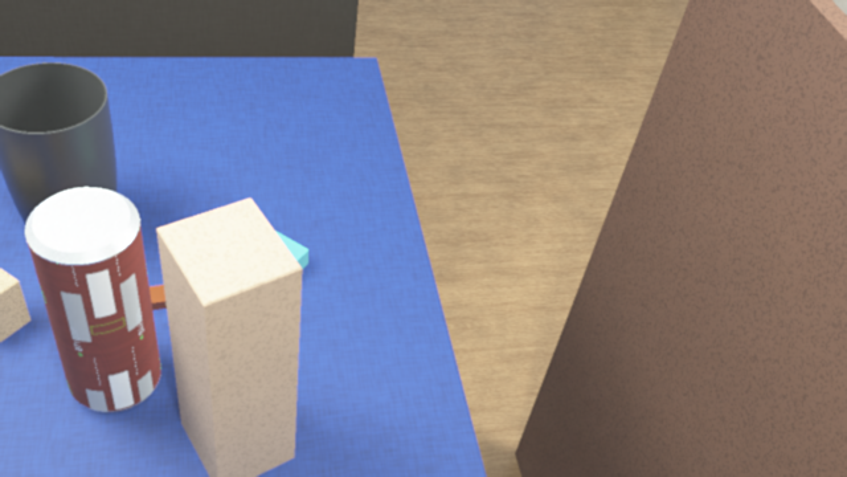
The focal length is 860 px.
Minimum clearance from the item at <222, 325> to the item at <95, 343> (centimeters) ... 2.7
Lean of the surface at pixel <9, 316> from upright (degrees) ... 0
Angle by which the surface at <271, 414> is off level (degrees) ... 90
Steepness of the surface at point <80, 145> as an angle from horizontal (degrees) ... 90
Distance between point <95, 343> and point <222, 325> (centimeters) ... 11.4
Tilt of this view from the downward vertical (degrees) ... 45
